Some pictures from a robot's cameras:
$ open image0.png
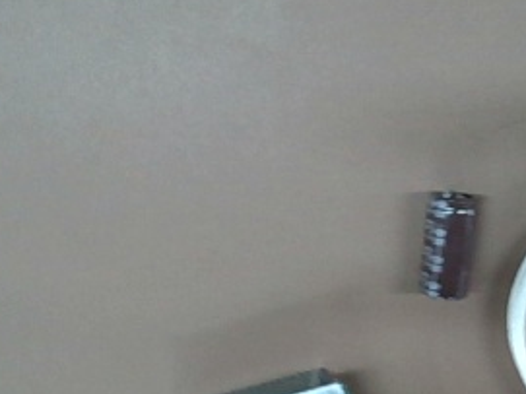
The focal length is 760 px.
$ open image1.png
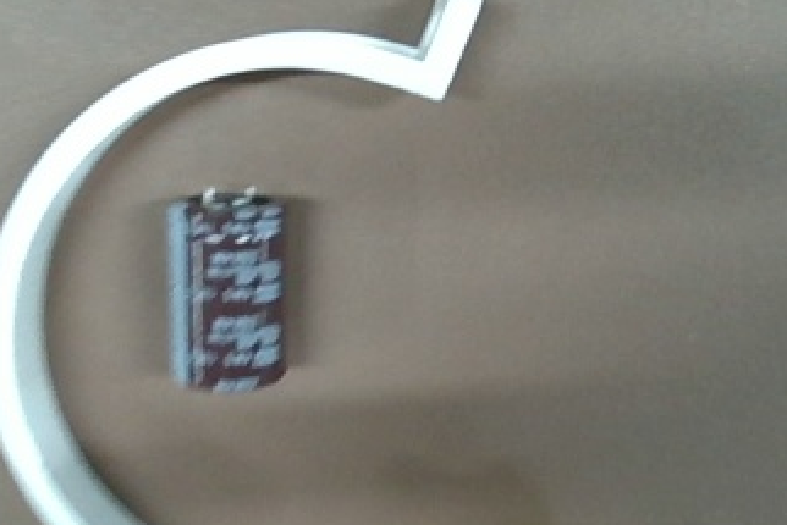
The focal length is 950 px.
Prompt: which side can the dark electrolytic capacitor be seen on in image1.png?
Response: left

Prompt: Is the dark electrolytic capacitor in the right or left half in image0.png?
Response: right

